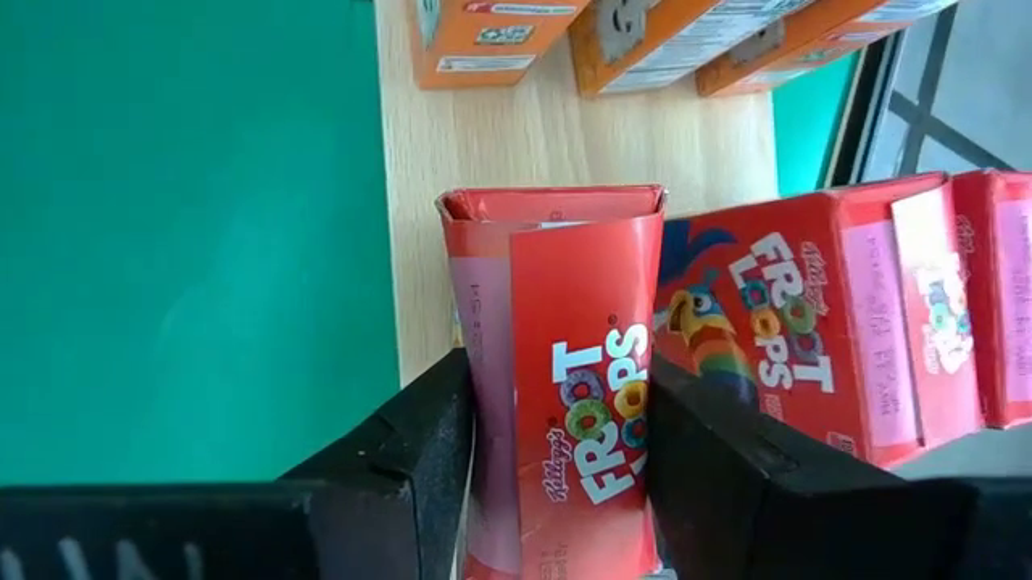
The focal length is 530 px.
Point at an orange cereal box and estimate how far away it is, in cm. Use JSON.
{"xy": [481, 39], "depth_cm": 17.4}
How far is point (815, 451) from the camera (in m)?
0.064
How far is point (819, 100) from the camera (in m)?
0.468
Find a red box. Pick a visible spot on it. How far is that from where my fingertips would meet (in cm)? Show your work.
Where the fingertips would meet: at (564, 376), depth ≈ 10.9 cm
Red box: at (990, 192), depth ≈ 14.2 cm
Ahead = object depth − fingertip depth = 14.2 − 10.9 = 3.3 cm
Right of the fingertips ≈ 12.0 cm
Down from the fingertips ≈ -4.4 cm
Straight-line distance = √(ahead² + right² + down²) = √(3.3² + 12.0² + (-4.4)²) = 13.2 cm
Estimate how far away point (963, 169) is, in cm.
170.0
